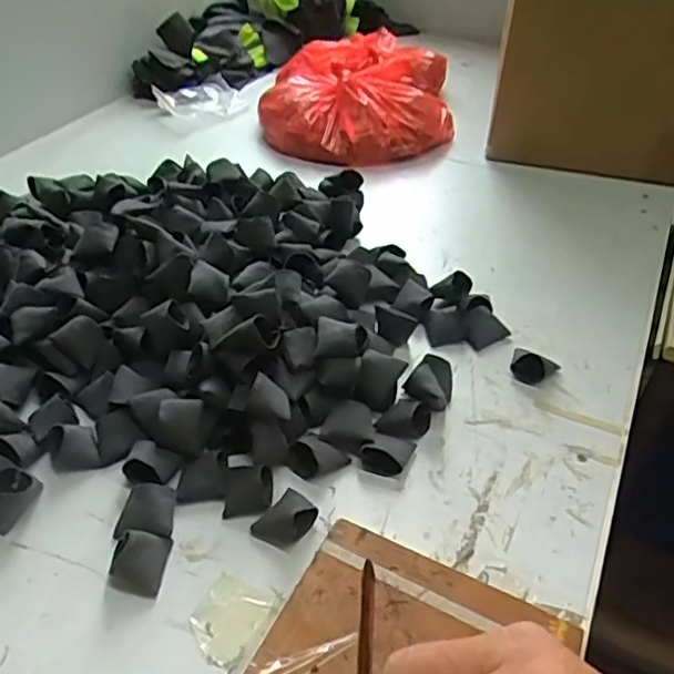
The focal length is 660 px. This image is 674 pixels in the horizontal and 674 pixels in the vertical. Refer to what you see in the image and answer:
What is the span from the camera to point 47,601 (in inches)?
17.43

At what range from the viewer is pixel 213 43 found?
1152 millimetres

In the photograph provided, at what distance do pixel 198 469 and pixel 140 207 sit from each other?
338 millimetres

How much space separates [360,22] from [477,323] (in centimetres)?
96.4

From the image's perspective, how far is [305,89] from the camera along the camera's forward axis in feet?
3.158

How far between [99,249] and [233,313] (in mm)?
181

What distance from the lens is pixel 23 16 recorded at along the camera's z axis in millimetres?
1060

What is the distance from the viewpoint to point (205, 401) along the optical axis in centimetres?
53.5

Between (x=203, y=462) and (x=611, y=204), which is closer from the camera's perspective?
(x=203, y=462)

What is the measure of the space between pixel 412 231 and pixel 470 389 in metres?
0.279

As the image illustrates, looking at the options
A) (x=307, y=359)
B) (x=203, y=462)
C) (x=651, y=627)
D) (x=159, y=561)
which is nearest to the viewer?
(x=159, y=561)

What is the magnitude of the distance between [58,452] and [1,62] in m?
0.850

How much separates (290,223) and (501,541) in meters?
0.428

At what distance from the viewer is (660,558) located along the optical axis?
3.224 ft

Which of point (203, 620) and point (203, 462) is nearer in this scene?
point (203, 620)

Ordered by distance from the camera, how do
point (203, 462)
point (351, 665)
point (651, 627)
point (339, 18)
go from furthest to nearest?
point (339, 18)
point (651, 627)
point (203, 462)
point (351, 665)

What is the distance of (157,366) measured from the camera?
1.876 ft

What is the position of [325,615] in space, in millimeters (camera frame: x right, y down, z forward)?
(-8, 181, 432)

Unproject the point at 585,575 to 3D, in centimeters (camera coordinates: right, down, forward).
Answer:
(17.5, 16.8, 46.6)

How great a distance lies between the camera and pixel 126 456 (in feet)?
1.729

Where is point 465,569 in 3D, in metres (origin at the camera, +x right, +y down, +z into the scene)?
(0.091, 0.166, 0.474)

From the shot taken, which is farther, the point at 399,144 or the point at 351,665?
the point at 399,144

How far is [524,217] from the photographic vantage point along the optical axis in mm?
872
